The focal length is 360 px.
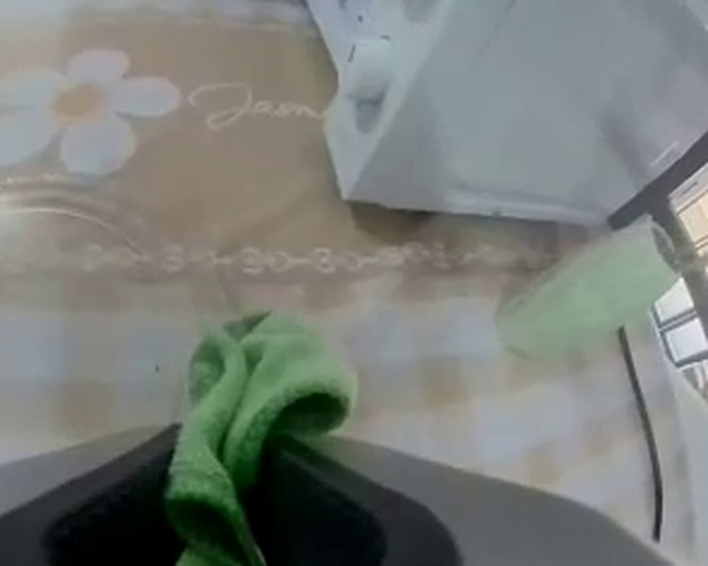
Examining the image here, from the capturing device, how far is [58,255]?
169 mm

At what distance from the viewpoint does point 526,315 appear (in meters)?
0.260

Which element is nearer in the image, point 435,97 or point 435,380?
point 435,97

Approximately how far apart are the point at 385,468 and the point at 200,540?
0.054 m

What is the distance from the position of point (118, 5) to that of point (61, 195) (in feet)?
0.995

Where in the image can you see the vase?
[596,293]

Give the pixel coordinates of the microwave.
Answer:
[526, 3]

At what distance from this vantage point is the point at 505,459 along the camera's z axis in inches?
9.46

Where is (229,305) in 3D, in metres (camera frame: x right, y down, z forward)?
(-0.072, 0.014, 0.205)

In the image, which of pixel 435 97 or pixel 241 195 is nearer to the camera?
pixel 435 97

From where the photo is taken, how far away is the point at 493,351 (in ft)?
0.894

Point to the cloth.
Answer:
(262,370)

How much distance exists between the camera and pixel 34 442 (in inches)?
5.03

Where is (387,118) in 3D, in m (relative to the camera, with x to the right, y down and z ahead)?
(0.022, -0.091, 0.199)

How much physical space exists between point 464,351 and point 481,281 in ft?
0.208

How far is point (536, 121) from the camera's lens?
22.2 cm

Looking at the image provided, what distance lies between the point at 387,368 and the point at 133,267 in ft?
0.552

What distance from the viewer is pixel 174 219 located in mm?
212

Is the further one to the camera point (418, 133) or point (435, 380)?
point (435, 380)

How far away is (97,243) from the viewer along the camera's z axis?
0.183 m
